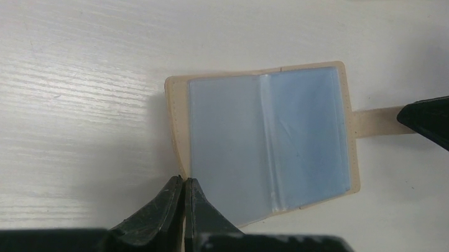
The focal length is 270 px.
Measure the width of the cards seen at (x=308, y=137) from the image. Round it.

~10 centimetres

